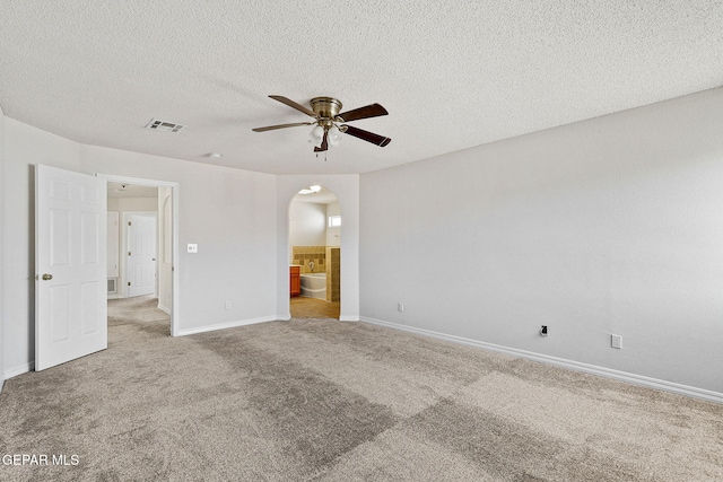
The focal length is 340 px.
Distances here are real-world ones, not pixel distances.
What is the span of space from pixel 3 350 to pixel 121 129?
2341mm

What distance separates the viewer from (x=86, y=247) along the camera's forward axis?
150 inches

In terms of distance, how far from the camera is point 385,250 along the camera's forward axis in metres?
5.21

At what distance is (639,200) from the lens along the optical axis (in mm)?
2986

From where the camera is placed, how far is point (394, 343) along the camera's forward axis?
4.23 m

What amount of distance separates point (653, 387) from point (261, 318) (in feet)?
15.9

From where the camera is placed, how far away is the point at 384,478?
175cm

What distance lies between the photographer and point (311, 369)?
3.30m

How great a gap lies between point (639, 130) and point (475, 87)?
5.42ft

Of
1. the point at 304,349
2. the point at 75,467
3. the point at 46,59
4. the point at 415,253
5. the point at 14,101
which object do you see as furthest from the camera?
the point at 415,253

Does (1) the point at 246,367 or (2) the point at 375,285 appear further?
(2) the point at 375,285

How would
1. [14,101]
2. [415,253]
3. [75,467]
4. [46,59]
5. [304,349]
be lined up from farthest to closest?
[415,253]
[304,349]
[14,101]
[46,59]
[75,467]

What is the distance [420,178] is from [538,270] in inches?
77.3

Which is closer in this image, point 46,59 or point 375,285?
point 46,59

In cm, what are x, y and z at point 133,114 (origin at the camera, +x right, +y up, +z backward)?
(-209, 116, -309)

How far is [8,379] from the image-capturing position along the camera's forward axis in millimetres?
3096

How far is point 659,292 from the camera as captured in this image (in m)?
2.89

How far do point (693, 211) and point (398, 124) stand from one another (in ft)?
8.48

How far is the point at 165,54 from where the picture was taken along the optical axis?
2.14 m

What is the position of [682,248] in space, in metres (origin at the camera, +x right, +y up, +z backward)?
(2.66, -0.07, -2.79)

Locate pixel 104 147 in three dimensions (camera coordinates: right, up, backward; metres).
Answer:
(-3.14, 1.14, -4.11)

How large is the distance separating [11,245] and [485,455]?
4.43 meters
